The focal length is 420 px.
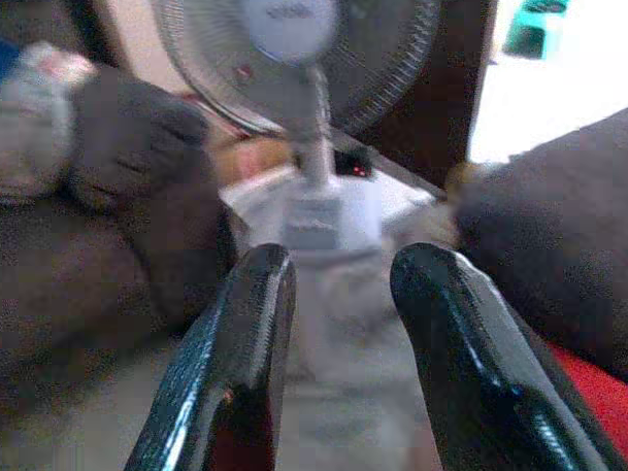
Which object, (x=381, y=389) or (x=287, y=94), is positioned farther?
(x=381, y=389)

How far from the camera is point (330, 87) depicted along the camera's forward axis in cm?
55.3

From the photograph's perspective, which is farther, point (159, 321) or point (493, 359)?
point (159, 321)

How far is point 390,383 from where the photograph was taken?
0.901m

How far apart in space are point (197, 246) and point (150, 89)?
13.45 inches

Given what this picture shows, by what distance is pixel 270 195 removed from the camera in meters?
0.841

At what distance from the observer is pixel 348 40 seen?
0.519 metres

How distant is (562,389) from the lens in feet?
0.189

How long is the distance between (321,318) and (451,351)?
0.784 meters

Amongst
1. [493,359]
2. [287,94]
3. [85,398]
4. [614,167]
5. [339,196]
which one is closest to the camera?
[493,359]

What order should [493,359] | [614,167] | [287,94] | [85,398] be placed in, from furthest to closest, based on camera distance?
[85,398] → [287,94] → [614,167] → [493,359]

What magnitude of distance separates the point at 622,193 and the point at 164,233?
761mm

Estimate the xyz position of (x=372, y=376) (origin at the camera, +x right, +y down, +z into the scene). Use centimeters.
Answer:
(12.8, 30.9, 91.7)

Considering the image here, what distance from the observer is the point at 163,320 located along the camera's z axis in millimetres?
947

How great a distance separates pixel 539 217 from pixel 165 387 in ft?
1.482

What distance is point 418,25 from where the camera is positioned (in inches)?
20.08

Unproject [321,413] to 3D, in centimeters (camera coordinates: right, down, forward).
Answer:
(1.4, 36.9, 86.7)

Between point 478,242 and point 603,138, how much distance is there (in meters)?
0.222

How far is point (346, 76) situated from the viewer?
54.4 cm

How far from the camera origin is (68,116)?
0.807 m

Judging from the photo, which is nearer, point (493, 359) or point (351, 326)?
point (493, 359)

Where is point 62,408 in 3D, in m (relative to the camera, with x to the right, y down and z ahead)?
(-0.556, 0.383, 0.927)

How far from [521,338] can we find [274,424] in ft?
0.135
